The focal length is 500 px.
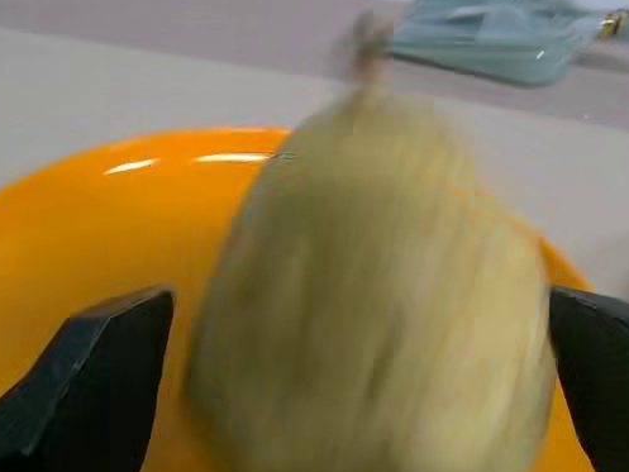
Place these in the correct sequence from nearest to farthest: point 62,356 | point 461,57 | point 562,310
point 62,356, point 562,310, point 461,57

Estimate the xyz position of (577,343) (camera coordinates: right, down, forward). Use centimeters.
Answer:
(4.4, 1.8, 8.2)

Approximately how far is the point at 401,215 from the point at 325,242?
0.012 metres

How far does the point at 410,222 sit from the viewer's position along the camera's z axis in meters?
0.076

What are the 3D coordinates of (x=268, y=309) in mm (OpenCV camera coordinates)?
(-7, 11, 77)

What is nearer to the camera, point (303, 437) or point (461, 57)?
point (303, 437)

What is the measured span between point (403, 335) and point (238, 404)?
0.028 meters

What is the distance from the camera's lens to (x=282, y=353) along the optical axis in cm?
7.4

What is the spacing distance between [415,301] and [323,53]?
0.286m

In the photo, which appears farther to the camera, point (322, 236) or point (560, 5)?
point (560, 5)

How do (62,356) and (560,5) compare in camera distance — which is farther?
(560,5)

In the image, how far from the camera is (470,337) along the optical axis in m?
0.074

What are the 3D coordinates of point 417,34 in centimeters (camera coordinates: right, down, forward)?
(7.0, -13.8, 35.0)

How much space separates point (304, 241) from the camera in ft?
0.254

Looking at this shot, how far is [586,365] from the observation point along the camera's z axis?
0.262ft

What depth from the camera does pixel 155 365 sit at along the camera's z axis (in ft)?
0.276

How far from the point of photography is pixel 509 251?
8.2cm

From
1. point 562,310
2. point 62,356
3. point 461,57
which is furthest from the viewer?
point 461,57

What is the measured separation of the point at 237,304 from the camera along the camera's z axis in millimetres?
82

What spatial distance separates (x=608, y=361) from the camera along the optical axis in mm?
75

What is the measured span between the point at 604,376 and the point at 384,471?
0.038 m
